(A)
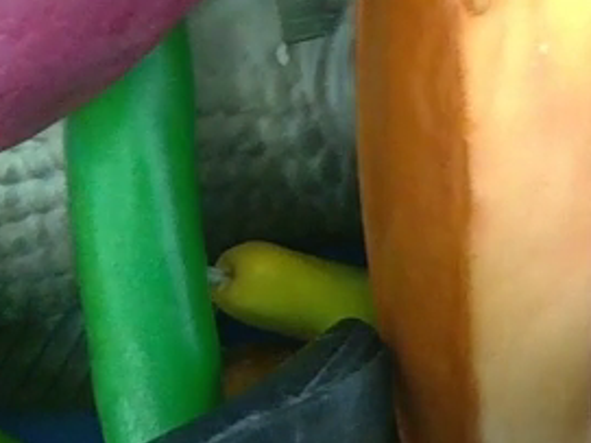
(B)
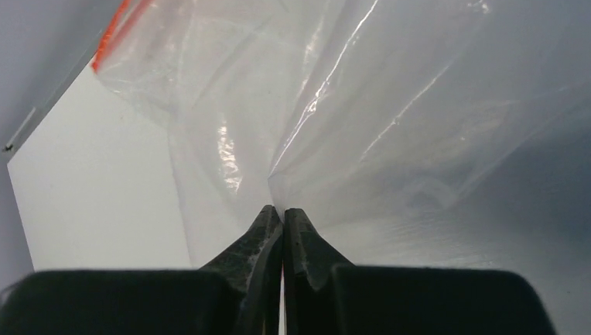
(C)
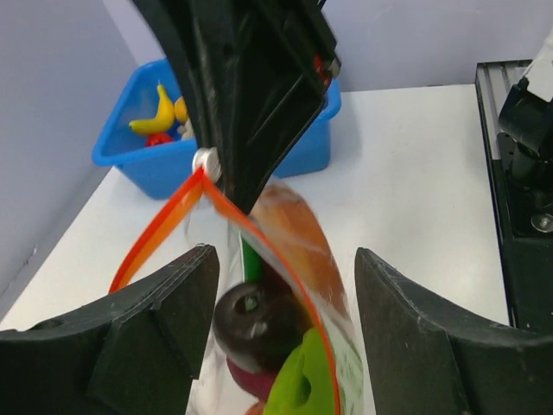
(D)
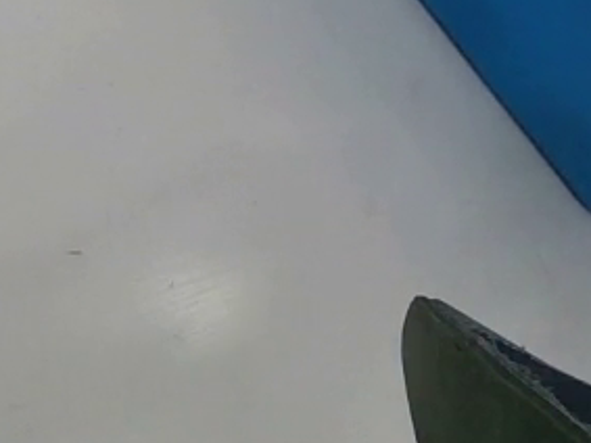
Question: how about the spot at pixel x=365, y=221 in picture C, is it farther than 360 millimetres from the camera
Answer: yep

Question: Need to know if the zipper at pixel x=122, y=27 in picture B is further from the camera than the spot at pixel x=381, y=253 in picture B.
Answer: yep

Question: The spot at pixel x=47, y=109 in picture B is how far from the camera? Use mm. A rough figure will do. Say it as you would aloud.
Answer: four hundred forty-seven millimetres

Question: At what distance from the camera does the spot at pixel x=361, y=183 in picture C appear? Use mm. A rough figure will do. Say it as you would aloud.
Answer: five hundred eighty-one millimetres

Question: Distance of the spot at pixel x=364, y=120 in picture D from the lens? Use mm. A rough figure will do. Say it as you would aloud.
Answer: five hundred fifty millimetres

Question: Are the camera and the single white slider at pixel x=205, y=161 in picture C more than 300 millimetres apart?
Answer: nope

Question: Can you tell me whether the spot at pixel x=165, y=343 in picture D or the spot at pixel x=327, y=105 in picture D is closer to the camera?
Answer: the spot at pixel x=165, y=343 in picture D

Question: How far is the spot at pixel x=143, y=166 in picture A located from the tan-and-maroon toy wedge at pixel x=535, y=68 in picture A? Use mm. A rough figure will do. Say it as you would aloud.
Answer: forty-eight millimetres

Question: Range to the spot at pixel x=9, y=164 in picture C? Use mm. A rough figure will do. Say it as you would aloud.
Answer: six hundred twenty-nine millimetres

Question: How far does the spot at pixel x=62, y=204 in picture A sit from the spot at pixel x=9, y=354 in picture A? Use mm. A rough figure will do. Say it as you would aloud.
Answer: twenty-seven millimetres

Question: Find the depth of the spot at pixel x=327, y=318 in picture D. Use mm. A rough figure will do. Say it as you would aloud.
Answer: four hundred seventy-four millimetres

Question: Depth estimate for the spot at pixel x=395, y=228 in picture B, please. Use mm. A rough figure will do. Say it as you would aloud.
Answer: one hundred seventy-nine millimetres

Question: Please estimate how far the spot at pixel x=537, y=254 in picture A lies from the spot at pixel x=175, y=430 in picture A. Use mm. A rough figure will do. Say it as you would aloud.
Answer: forty-four millimetres

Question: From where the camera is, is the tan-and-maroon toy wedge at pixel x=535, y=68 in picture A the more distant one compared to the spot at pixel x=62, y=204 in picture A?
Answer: nope

